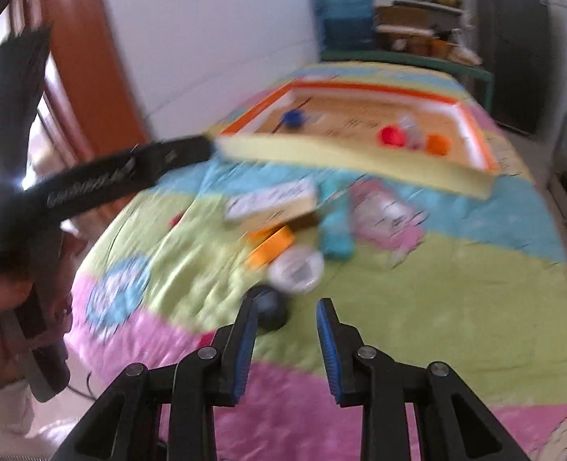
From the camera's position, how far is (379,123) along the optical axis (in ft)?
0.95

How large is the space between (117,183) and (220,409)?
127 millimetres

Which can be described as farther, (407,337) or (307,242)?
(307,242)

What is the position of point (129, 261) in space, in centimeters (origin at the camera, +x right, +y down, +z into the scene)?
(-14.8, 2.8, 20.3)

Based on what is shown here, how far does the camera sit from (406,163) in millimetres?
194

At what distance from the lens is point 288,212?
18.5cm

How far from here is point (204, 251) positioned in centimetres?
19.5

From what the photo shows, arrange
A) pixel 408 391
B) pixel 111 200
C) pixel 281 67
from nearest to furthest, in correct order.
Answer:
pixel 408 391 < pixel 111 200 < pixel 281 67

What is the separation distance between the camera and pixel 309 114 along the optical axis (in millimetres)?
334

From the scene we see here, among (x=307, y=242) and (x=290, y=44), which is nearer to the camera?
(x=307, y=242)

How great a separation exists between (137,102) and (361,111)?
0.32 meters

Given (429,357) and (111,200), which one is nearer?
(111,200)

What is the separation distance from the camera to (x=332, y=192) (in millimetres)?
201

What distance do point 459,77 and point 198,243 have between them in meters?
2.35

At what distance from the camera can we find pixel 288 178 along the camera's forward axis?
241mm

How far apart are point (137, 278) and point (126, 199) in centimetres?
15.4

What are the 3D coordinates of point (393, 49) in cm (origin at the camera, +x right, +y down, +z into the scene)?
(48.6, -82.6, 80.0)

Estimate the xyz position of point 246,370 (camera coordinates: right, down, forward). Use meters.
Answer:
(-0.014, 0.051, 0.079)

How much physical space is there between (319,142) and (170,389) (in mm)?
217

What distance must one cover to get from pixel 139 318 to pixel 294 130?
10.97 inches

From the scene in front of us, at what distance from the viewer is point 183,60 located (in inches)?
11.96

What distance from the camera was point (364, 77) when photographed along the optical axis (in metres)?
0.49

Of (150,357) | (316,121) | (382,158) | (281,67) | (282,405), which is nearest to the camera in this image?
(282,405)
